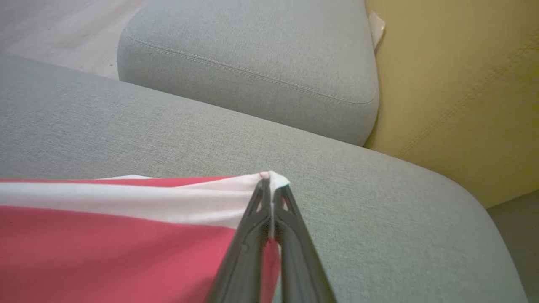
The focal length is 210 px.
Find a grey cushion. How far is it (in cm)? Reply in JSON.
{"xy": [253, 63], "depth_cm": 39.2}
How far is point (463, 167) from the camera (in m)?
0.339
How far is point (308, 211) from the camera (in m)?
0.205
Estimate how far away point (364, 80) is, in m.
0.431
